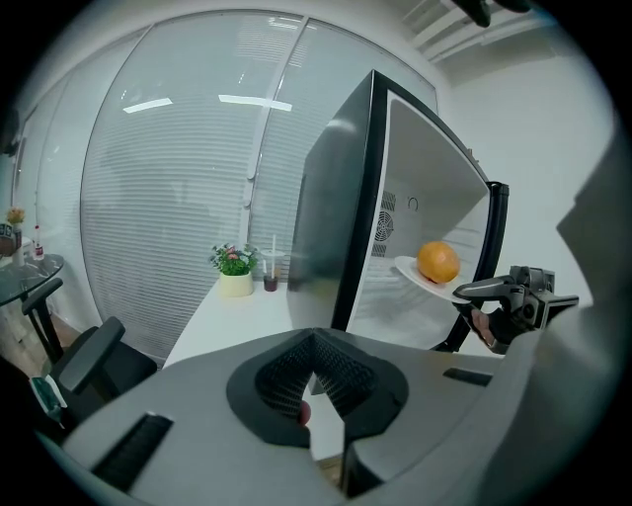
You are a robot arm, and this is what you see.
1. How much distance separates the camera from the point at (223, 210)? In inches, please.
20.9
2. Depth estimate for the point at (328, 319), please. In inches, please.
6.4
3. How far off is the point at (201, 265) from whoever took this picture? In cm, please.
55.1
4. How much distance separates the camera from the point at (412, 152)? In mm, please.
213
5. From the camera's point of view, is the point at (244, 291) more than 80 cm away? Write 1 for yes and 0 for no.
0
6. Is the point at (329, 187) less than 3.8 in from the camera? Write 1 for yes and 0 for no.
0
